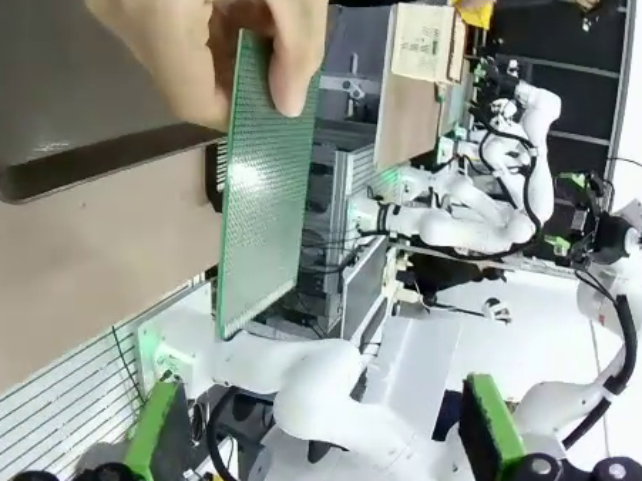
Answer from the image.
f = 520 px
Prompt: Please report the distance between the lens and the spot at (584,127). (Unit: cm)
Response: 486

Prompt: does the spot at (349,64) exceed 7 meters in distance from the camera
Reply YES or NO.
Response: NO

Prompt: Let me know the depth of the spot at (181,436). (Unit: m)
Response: 0.13

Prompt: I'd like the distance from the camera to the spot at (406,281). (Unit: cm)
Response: 310

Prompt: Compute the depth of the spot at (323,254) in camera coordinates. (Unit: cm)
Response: 217

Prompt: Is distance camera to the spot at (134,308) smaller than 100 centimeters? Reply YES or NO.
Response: YES

